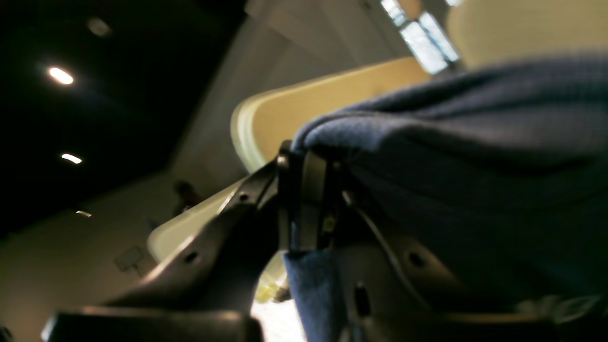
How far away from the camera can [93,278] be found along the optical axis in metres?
4.023

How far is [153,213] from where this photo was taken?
15.046 ft

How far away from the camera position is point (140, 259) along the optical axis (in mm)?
4397

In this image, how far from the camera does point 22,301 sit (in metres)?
3.548

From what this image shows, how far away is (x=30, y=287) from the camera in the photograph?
3.637 m

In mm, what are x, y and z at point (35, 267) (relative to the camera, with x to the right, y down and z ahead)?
(-4042, 1389, 3728)

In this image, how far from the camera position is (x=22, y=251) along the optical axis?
3.689 metres

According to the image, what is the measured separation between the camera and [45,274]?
3.761 meters

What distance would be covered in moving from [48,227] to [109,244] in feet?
2.891

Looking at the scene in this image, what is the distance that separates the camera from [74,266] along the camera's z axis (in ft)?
12.969

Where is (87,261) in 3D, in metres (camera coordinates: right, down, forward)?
(-3.521, 1.395, 4.050)

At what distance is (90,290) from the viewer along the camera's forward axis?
155.37 inches

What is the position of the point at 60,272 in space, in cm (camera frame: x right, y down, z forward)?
(-378.5, 150.0, 385.0)
